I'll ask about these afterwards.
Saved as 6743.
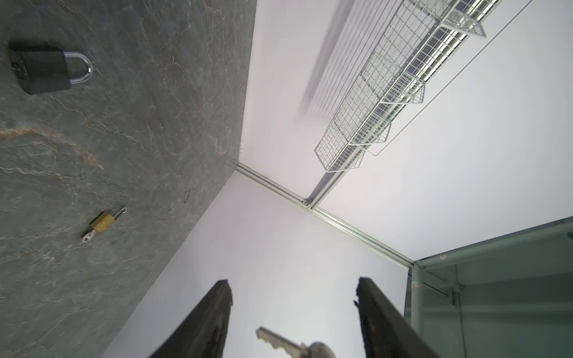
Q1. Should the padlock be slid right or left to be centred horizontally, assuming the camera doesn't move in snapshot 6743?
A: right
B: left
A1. A

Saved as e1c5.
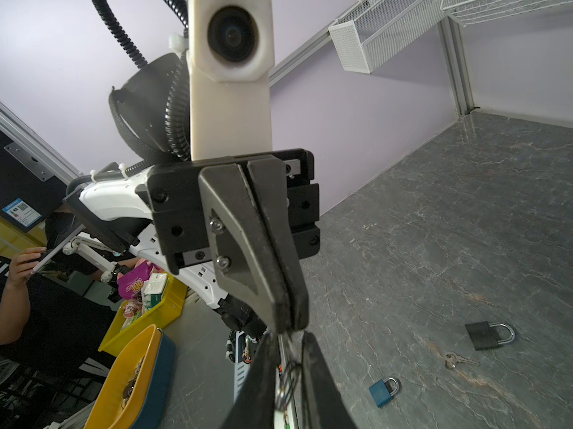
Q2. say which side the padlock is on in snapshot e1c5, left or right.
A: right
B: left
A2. A

